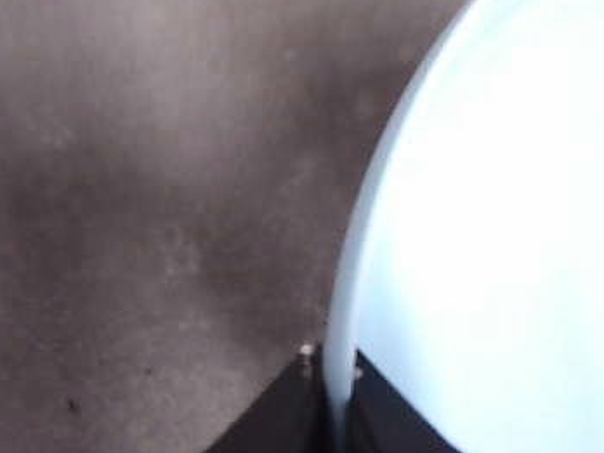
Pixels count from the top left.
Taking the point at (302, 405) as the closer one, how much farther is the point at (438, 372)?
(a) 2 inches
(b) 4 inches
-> (a)
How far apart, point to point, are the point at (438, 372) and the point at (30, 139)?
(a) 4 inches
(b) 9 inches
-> (b)
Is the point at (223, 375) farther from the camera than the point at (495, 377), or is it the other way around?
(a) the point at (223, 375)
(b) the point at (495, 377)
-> (a)
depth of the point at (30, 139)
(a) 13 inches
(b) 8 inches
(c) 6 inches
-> (a)
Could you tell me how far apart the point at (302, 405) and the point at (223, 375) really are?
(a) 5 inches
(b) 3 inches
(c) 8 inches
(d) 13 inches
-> (c)
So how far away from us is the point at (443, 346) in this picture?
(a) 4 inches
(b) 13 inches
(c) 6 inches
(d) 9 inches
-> (c)
